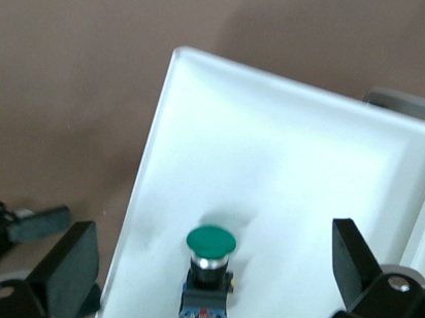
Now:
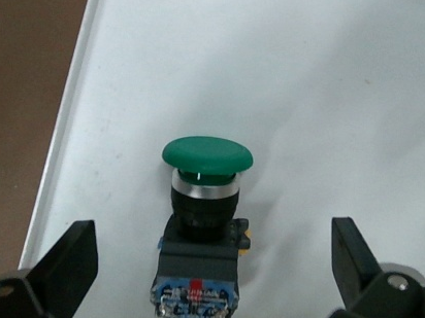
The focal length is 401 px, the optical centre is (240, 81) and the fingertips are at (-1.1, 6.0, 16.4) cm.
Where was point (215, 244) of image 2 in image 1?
[214, 289]
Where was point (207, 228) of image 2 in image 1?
[210, 282]
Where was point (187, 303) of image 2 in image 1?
out of view
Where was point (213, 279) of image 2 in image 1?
[213, 308]
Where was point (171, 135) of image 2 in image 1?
[191, 227]
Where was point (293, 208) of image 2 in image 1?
[260, 265]
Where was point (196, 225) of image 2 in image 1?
[204, 281]
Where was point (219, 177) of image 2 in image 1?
[217, 255]
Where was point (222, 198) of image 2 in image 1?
[218, 267]
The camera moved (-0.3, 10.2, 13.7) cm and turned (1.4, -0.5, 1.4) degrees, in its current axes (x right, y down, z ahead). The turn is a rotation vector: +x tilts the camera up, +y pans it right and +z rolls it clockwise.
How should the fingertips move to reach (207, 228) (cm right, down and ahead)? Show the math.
Match in image 1: (210, 282)
Lens distortion: small
Corrected for the turn = (210, 282) rotated by (-1.4, 0.5, -1.4) degrees = (218, 295)
Shift in y = 295 - 228 = 67 px
Pixels from centre = 295 - 81 = 214 px
Depth = (focal length * move down - pixels from centre * move ahead) / shift = (401 * 10.2 - 214 * 13.7) / 67 = (4090.2 - 2931.8) / 67 = 1158.4 / 67 = 17.3 cm
Right of the camera = (x - centre x) * depth / focal length = (207 - 240) * 17.3 / 401 = -1.4 cm
Down from the camera = (y - centre y) * depth / focal length = (228 - 81) * 17.3 / 401 = 6.3 cm
From the fingertips = (right, down, depth) - fingertips = (-1.4, 6.3, 17.3) - (-1.1, 6.0, 16.4) = (-0.3, 0.3, 0.9) cm
If I closed now, would that point be between the fingertips? maybe
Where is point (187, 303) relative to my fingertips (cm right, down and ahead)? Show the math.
Match in image 1: out of view, so can't triangulate
Depth ~ 16.4 cm
Right of the camera = (x - centre x) * depth / focal length = (187 - 240) * 16.4 / 401 = -2.2 cm
Down from the camera = (y - centre y) * depth / focal length = (303 - 81) * 16.4 / 401 = 9.1 cm
From the fingertips = (right, down, depth) - fingertips = (-2.2, 9.1, 16.4) - (-1.1, 6.0, 16.4) = (-1.1, 3.1, 0.0) cm
If I closed now, would that point be between the fingertips? no
